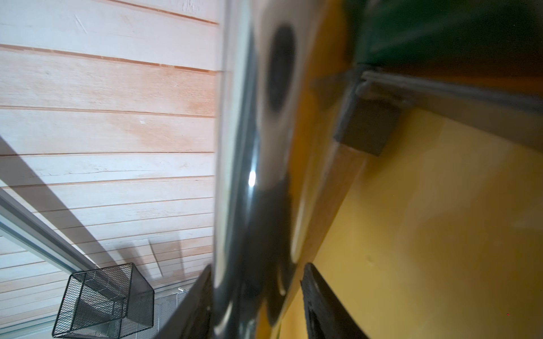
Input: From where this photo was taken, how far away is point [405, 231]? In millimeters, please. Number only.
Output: 90
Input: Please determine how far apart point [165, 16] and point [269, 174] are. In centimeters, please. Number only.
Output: 22.2
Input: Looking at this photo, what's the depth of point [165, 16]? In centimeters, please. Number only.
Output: 20.2
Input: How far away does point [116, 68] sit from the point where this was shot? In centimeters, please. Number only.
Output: 22.5
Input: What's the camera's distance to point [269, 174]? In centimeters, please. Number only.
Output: 7.9
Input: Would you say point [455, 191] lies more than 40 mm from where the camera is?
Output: yes
